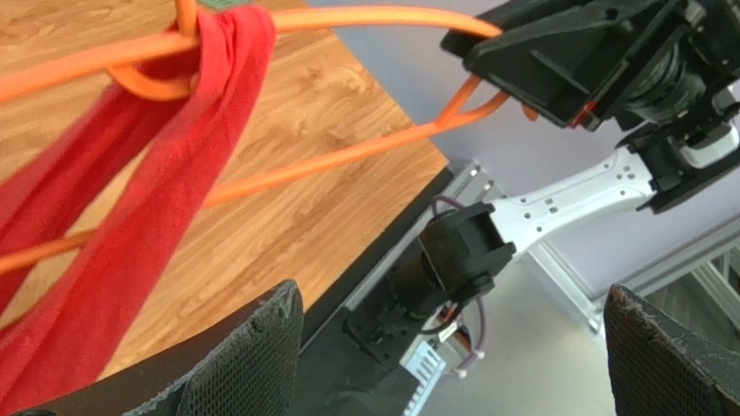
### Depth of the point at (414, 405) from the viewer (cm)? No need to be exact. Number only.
67

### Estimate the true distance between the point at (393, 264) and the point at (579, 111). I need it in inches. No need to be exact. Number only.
17

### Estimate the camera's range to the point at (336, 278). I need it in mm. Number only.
706

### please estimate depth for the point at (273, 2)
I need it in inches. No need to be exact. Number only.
35

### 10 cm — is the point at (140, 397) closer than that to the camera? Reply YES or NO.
YES

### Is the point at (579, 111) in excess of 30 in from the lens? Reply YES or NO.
NO

